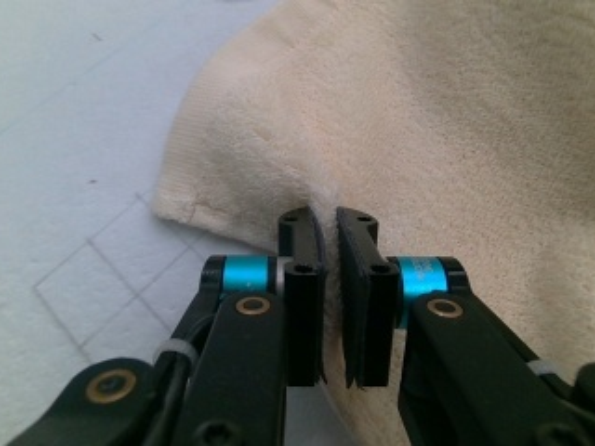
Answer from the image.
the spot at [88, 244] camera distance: 12 centimeters
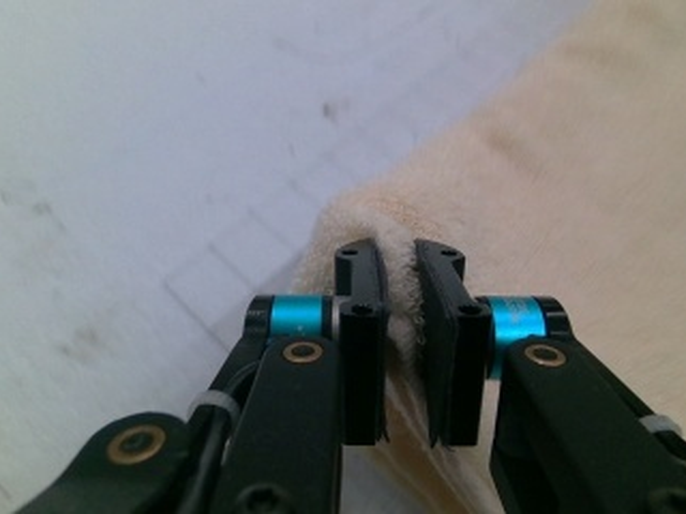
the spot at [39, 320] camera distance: 14 centimeters
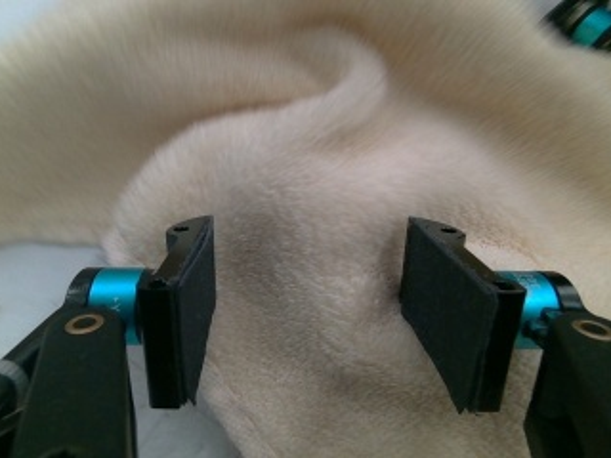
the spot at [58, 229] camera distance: 12 centimeters
